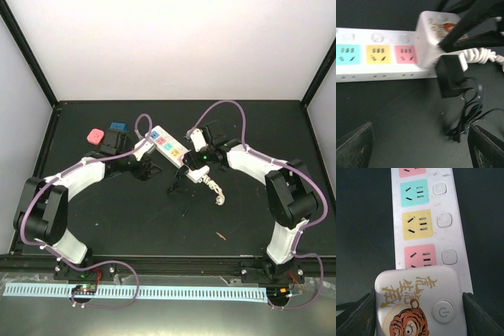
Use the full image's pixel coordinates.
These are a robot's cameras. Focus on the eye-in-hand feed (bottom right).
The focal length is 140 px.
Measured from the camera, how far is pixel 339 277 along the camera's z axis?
0.617 feet

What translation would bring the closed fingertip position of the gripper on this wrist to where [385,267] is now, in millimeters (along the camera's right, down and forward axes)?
(-47, -13, 87)

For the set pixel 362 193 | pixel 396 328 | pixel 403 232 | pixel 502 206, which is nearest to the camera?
pixel 396 328

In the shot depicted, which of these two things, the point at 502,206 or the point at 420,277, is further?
the point at 502,206

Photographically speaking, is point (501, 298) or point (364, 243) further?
point (364, 243)

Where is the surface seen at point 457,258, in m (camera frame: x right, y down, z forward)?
(0.038, 0.007, 0.144)

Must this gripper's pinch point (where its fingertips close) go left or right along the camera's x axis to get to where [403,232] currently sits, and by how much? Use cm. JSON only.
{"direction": "left", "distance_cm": 1.9}

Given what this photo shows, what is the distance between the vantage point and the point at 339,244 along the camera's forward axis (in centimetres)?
19.9

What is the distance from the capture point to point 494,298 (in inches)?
6.21

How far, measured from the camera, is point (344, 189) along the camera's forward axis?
21.9 centimetres

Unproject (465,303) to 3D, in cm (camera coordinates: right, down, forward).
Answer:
(3.0, 3.4, 9.0)

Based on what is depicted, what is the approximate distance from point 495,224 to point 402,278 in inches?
5.80

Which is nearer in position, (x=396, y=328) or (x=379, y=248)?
(x=396, y=328)

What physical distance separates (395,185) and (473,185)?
0.11 metres

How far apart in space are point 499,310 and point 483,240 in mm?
82

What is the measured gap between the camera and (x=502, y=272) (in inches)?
6.39

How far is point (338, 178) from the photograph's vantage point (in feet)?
0.74

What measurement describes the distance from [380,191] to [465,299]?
0.20 metres

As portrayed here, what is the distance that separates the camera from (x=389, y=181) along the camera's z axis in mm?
210

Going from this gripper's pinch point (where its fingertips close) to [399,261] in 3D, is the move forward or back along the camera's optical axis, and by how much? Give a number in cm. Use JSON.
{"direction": "forward", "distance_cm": 5.3}

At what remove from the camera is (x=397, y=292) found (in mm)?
87

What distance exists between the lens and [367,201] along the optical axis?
208 mm

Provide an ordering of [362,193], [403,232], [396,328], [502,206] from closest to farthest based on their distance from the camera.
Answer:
[396,328] → [403,232] → [502,206] → [362,193]

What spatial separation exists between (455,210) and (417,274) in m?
0.10

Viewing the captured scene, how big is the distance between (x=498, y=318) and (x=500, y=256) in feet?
0.41

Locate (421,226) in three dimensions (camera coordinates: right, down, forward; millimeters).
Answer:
(2, -29, 155)

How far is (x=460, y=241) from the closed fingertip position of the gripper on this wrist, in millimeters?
81
